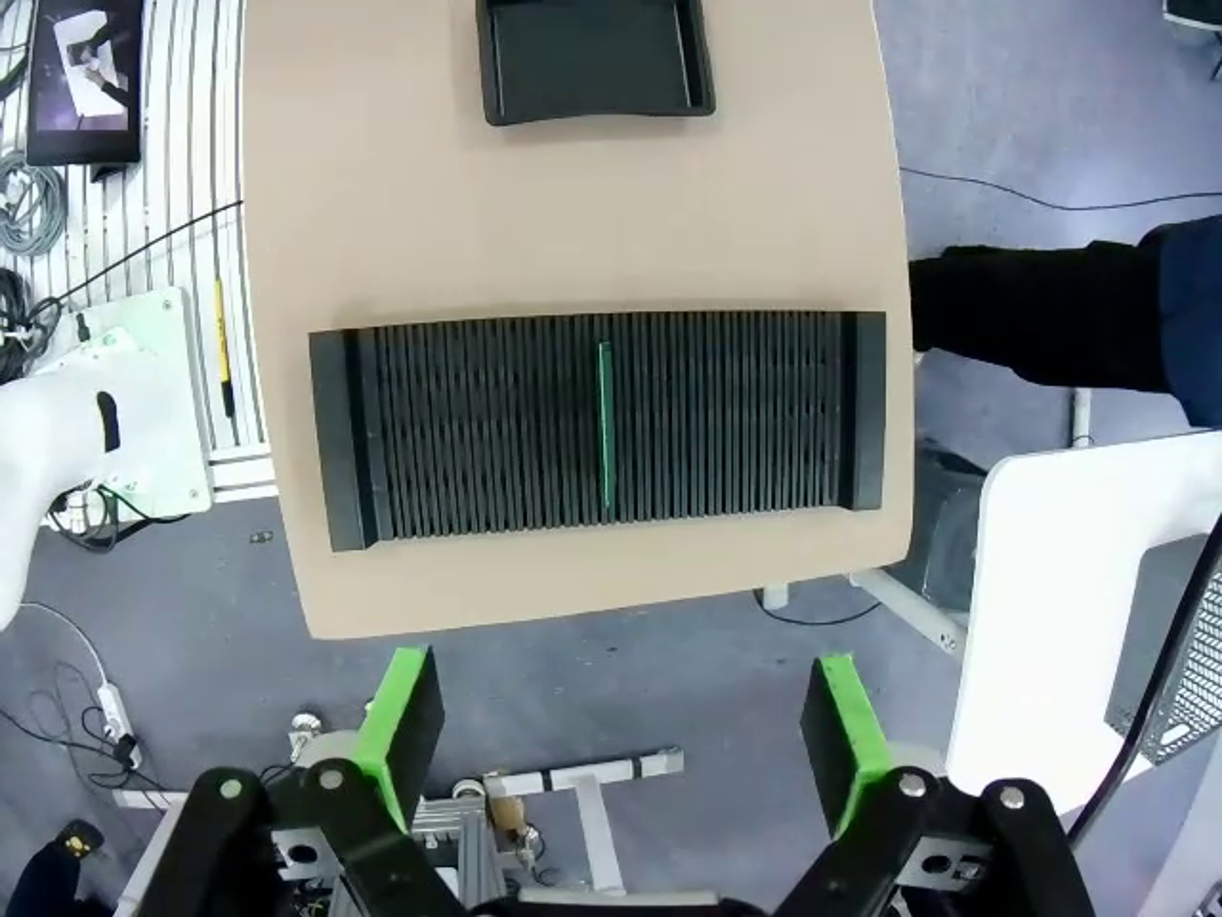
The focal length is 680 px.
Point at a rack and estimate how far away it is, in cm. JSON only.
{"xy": [461, 430], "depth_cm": 54.7}
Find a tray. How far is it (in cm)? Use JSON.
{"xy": [594, 58], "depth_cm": 51.3}
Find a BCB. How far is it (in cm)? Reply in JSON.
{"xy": [606, 426], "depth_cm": 56.3}
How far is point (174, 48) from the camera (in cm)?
55.2
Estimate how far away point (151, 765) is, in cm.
147.8
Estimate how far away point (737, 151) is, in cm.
55.1
